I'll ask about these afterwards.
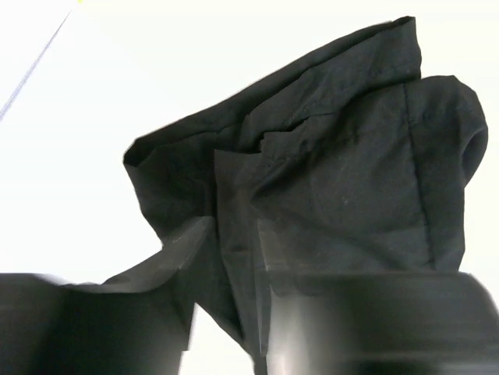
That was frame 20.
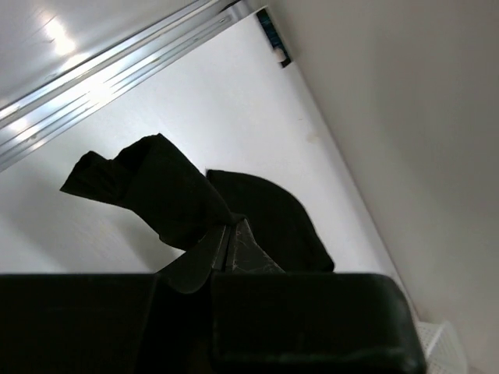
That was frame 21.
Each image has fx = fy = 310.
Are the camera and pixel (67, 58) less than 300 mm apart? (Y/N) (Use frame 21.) N
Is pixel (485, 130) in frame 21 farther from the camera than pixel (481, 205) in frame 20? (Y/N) Y
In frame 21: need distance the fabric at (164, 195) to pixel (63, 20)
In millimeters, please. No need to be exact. 384 mm
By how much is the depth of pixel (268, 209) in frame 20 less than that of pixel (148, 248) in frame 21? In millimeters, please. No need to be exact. 261 mm
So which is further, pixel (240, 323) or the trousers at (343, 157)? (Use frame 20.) Pixel (240, 323)
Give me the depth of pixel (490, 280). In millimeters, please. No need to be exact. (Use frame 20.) 310 mm
